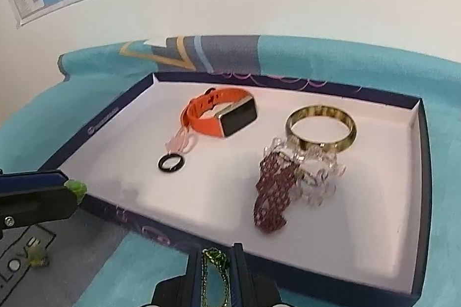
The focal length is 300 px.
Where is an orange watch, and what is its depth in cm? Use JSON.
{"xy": [242, 110], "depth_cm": 26.1}
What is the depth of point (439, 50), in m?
0.235
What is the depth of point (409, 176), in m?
0.193
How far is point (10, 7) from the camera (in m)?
0.543
